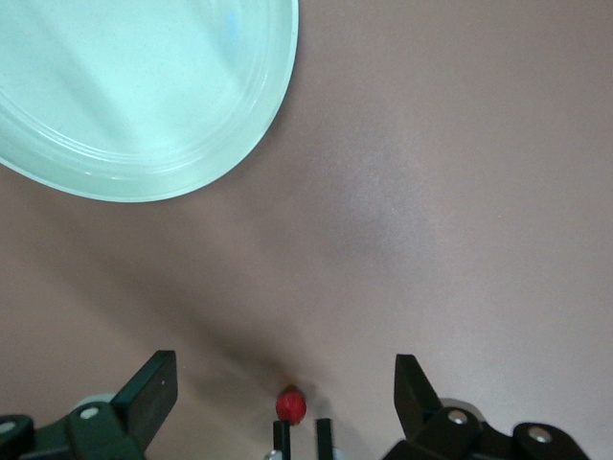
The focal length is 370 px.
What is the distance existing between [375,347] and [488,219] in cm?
15.9

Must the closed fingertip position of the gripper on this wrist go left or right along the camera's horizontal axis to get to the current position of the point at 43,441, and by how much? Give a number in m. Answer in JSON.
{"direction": "left", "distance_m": 0.061}

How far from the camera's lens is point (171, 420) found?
1.293ft

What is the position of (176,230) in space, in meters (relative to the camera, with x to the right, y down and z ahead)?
(-0.097, -0.003, 0.271)

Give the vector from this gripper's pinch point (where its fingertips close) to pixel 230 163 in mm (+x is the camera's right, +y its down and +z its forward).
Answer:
(-36, -104, 54)

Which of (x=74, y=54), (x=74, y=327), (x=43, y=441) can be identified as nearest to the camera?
(x=43, y=441)

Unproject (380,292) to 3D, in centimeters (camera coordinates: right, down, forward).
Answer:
(6.2, 5.1, 32.2)

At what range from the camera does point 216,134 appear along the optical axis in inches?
8.84

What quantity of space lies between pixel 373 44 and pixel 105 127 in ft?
0.548

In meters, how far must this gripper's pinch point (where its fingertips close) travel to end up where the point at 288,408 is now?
0.221

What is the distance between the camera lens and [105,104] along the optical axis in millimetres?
216

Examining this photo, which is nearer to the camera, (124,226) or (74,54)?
(74,54)

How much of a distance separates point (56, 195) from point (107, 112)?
74 mm

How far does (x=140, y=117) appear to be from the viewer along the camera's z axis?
22.1cm

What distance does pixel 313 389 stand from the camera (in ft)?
1.277

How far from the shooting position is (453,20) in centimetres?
21.4

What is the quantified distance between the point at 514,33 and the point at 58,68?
264 millimetres

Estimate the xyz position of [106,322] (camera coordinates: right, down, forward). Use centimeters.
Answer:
(-17.1, 7.5, 31.2)

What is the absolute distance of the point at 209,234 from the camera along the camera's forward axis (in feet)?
0.903

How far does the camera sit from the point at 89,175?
0.737 ft

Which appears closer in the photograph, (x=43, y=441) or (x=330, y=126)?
(x=43, y=441)

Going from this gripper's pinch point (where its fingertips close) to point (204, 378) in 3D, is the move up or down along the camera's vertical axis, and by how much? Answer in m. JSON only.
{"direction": "down", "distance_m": 0.079}

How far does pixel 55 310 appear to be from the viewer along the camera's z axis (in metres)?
0.300

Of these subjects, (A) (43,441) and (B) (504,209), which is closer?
(A) (43,441)

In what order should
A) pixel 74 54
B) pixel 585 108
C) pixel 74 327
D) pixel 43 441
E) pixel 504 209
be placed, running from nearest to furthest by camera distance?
pixel 43 441, pixel 74 54, pixel 585 108, pixel 504 209, pixel 74 327

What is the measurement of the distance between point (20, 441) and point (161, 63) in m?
0.188
